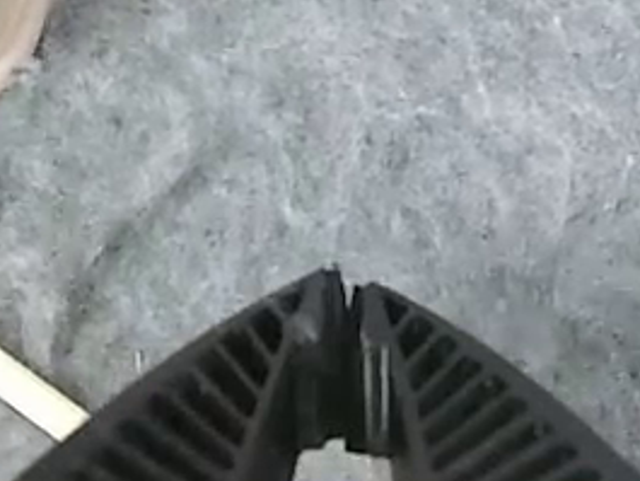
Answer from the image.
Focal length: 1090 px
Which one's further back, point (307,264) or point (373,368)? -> point (307,264)
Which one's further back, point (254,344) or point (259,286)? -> point (259,286)
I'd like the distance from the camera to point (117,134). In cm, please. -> ~19.2 cm
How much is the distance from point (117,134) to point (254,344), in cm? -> ~8.3 cm
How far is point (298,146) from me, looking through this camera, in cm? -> ~19.3 cm
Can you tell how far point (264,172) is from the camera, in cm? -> ~19.1 cm
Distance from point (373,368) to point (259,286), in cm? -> ~6.5 cm
